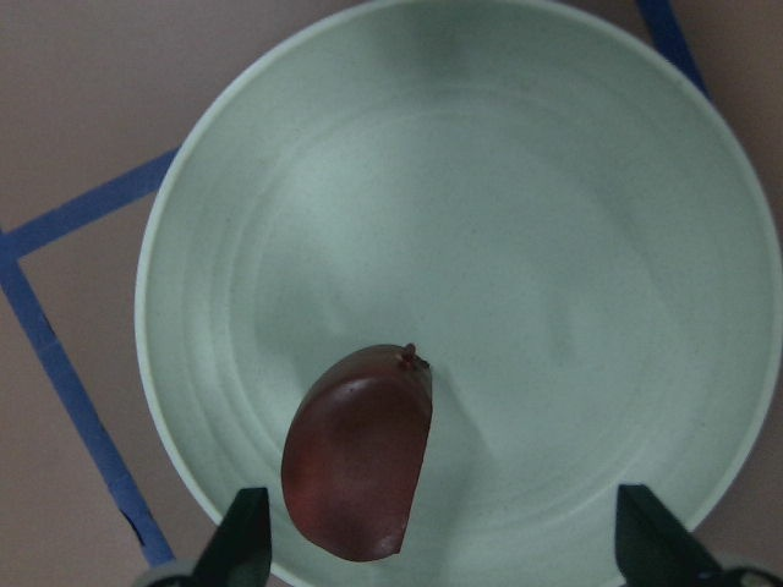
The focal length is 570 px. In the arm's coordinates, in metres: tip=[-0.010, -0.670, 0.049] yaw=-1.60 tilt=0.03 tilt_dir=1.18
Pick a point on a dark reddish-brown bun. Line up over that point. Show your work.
Dark reddish-brown bun: at (359, 454)
Going straight down, the gripper lands at: (433, 447)
Error right in the picture ≈ -0.022 m
Error up in the picture ≈ 0.012 m
Picture right, in the arm's axes = (cos(yaw), sin(yaw)) = (cos(-1.60), sin(-1.60)) = (-0.029, -1.000)
Picture up, in the arm's axes = (-sin(yaw), cos(yaw)) = (1.000, -0.029)
Move = error right × picture right + error up × picture up = -0.022 × (-0.029, -1.000) + 0.012 × (1.000, -0.029) = (0.013, 0.022) m
Target = tip + move = (-0.010, -0.670) + (0.013, 0.022) = (0.003, -0.648) m
Distance to move = √(0.013² + 0.022²) = 0.026 m
Lined up before moving (within 0.02 m)? 0.026 ≥ 0.02, so no
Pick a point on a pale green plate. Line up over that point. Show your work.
Pale green plate: at (491, 220)
Going straight down, the gripper lands at: (433, 447)
Error right in the picture ≈ 0.020 m
Error up in the picture ≈ 0.079 m
Picture right, in the arm's axes = (cos(yaw), sin(yaw)) = (cos(-1.60), sin(-1.60)) = (-0.029, -1.000)
Picture up, in the arm's axes = (-sin(yaw), cos(yaw)) = (1.000, -0.029)
Move = error right × picture right + error up × picture up = 0.020 × (-0.029, -1.000) + 0.079 × (1.000, -0.029) = (0.078, -0.022) m
Target = tip + move = (-0.010, -0.670) + (0.078, -0.022) = (0.068, -0.692) m
Distance to move = √(0.078² + (-0.022)²) = 0.081 m
Lined up before moving (within 0.02 m)? 0.081 ≥ 0.02, so no
